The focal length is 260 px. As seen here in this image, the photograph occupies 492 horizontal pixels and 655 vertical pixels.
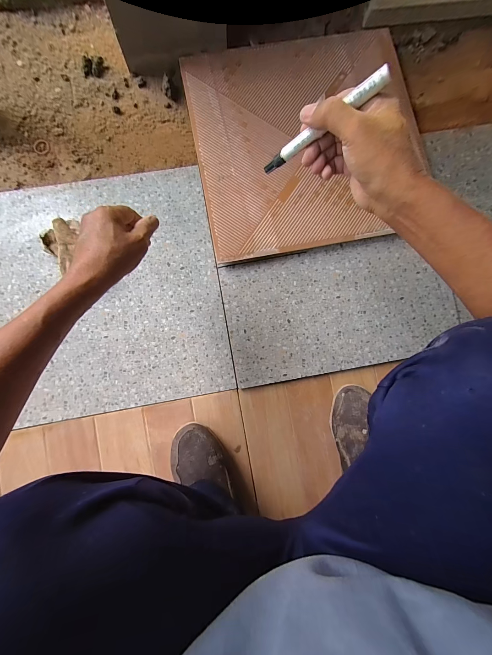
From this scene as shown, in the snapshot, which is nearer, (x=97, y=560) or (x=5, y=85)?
(x=97, y=560)

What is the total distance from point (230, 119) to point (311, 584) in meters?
0.766

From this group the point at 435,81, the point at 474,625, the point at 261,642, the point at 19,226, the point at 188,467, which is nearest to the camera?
the point at 474,625

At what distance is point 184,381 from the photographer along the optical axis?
1.813 ft

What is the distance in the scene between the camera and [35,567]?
16.4cm

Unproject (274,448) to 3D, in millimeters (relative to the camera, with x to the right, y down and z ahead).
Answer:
(59, 252, 553)

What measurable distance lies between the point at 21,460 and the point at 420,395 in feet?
2.288

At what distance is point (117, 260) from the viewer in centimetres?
30.3

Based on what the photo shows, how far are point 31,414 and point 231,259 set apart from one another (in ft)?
1.676

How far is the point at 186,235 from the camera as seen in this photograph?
0.572 metres

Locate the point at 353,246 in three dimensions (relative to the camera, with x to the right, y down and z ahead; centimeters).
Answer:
(23.3, -17.4, 57.0)

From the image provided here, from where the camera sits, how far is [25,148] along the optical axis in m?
0.597

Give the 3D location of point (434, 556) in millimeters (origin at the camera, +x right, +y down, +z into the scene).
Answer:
(167, 203, 234)

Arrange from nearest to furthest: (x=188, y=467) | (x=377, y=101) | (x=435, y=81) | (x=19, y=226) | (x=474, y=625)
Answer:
(x=474, y=625), (x=377, y=101), (x=188, y=467), (x=19, y=226), (x=435, y=81)

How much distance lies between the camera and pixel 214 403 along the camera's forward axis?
0.553m

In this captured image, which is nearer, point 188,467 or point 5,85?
point 188,467

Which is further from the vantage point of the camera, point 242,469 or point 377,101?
point 242,469

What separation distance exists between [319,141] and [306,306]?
1.024ft

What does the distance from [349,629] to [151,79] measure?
3.074ft

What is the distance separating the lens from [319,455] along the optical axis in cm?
55.1

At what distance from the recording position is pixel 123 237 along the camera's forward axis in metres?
0.312

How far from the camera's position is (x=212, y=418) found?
55.0 centimetres

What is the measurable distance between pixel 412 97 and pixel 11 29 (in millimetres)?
952
